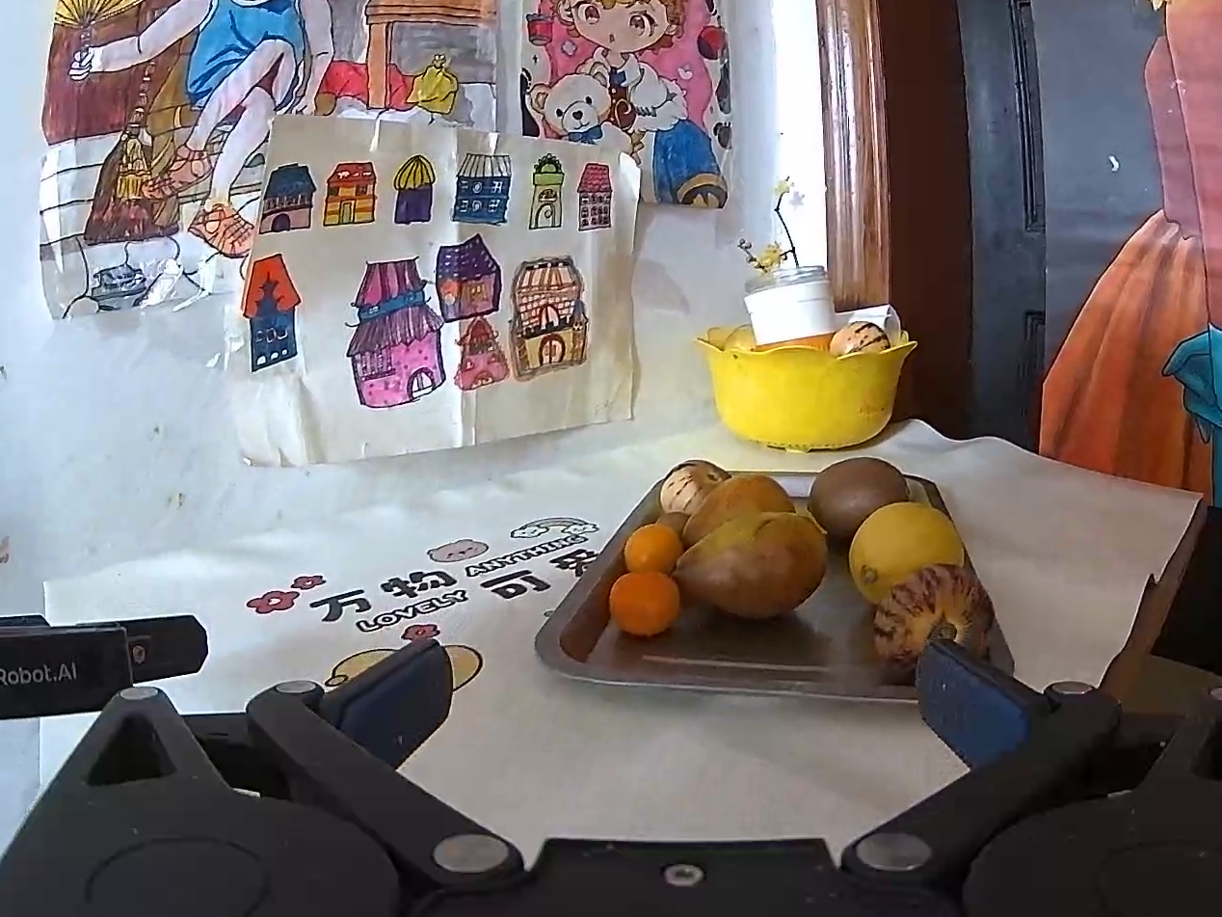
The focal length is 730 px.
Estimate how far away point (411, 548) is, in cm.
44.7
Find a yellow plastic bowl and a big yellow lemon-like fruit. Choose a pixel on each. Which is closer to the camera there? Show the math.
Yellow plastic bowl: at (784, 396), depth ≈ 62.0 cm
Big yellow lemon-like fruit: at (897, 540), depth ≈ 33.6 cm
Comparison: 33.6 < 62.0
Answer: big yellow lemon-like fruit
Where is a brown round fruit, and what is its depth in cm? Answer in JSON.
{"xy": [849, 492], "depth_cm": 43.6}
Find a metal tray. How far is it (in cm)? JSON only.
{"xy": [817, 649], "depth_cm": 32.1}
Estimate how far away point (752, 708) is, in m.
0.28
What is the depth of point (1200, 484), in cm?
71.5
